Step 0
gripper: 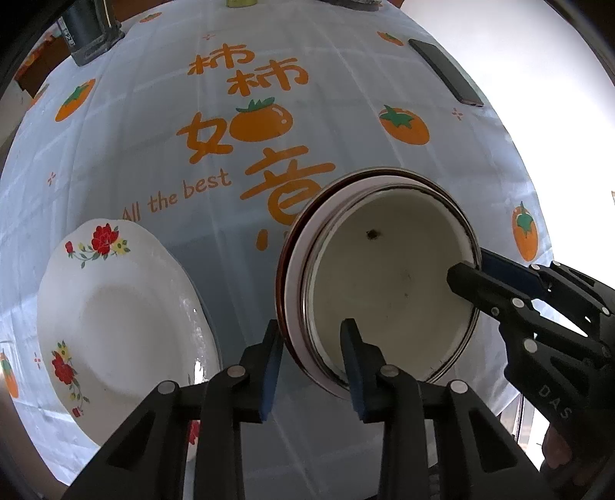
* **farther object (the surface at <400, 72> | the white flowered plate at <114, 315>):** The surface at <400, 72>
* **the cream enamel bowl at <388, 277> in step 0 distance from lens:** 142 mm
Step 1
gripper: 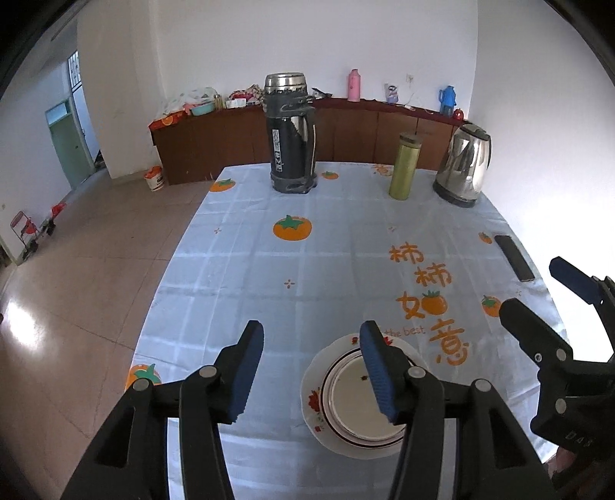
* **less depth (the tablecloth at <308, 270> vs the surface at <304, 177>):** The tablecloth at <308, 270>
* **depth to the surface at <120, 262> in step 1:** 1611 mm
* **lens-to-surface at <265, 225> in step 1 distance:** 546 mm
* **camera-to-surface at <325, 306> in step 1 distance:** 401 mm
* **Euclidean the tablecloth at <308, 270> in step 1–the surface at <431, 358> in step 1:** 279 mm
